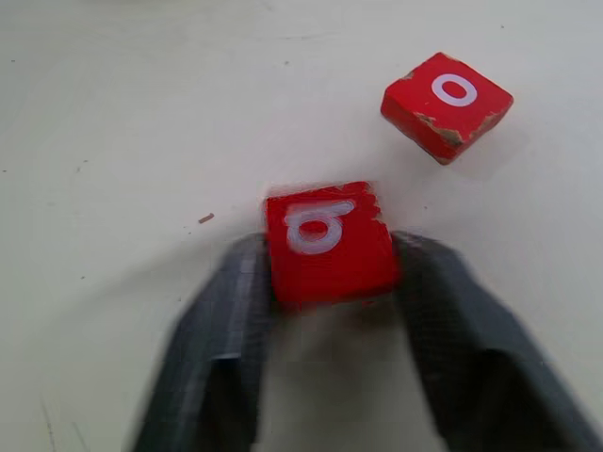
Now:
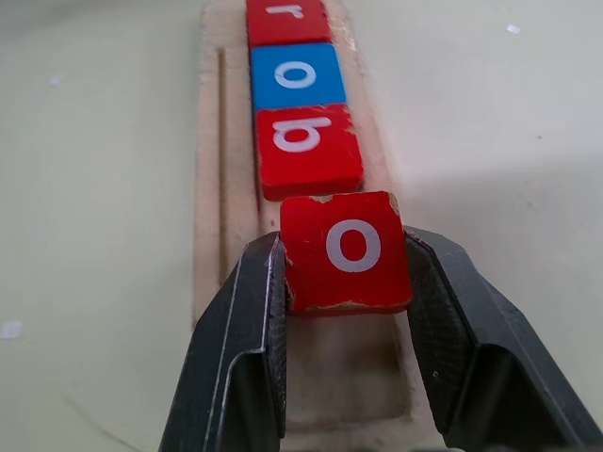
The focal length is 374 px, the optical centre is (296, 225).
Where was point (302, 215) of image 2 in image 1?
moved
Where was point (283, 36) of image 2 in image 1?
out of view
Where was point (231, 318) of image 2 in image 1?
on the gripper
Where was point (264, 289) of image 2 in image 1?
on the gripper
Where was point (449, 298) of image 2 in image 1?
on the gripper
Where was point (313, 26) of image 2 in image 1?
out of view
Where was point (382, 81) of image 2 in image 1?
out of view
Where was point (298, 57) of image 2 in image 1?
out of view
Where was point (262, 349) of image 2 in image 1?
on the gripper
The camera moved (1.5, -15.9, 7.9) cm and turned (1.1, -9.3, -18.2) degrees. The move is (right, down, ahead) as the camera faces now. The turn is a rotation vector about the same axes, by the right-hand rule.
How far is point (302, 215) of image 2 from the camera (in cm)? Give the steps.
Match in image 1: it moved, so can't triangulate
Depth by eye ≈ 9.4 cm
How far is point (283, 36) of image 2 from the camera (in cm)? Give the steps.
Match in image 1: out of view, so can't triangulate
Depth by eye ≈ 13.9 cm
